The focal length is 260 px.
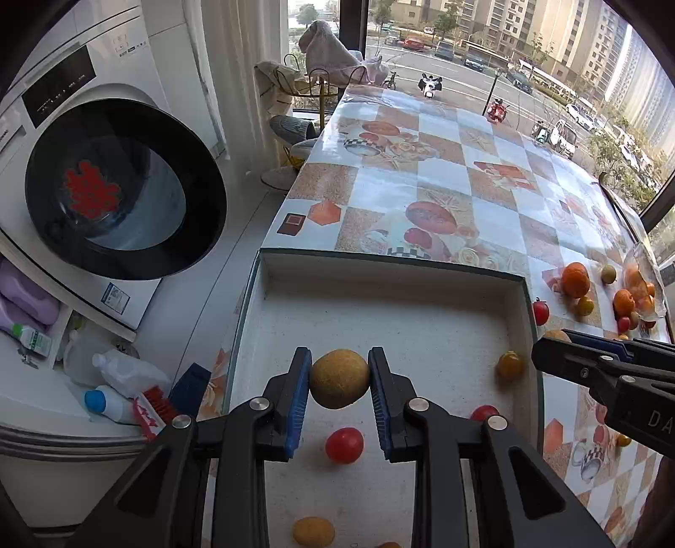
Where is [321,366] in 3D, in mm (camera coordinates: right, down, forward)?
(-8, 33, 108)

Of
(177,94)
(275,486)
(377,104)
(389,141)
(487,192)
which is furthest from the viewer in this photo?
(177,94)

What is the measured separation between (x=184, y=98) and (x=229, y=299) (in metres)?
0.834

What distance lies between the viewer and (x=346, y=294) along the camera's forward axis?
195mm

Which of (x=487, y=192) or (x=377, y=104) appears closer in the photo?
(x=487, y=192)

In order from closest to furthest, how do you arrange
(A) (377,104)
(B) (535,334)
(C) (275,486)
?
1. (C) (275,486)
2. (B) (535,334)
3. (A) (377,104)

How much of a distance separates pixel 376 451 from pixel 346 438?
3.0cm

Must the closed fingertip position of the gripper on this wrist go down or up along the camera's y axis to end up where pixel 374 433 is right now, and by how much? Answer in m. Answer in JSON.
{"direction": "down", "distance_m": 0.061}

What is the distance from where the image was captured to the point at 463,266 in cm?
17.4

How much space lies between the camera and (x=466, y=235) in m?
0.230

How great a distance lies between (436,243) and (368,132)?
0.638 ft

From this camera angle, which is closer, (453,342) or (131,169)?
(453,342)

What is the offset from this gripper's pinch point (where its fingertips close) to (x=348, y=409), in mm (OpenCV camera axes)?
(6, 45, 27)

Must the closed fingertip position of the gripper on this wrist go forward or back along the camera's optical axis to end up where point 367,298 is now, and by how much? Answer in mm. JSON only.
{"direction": "forward", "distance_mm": 63}

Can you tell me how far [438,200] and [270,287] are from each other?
189 millimetres

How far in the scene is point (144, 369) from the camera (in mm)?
553

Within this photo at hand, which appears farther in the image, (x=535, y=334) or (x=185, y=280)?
(x=185, y=280)

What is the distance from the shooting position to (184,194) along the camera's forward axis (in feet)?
1.276

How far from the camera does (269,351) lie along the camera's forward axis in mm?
175

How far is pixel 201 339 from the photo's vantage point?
72.2 centimetres

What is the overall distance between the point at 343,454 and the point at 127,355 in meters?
0.739

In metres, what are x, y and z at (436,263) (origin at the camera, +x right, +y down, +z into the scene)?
(0.068, -0.018, 0.175)

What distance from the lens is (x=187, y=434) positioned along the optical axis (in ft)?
0.192

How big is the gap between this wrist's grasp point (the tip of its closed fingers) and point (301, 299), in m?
0.073

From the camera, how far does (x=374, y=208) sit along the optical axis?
240 mm

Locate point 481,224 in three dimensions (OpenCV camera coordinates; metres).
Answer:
(0.148, -0.066, 0.238)

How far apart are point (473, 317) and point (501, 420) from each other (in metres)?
0.139
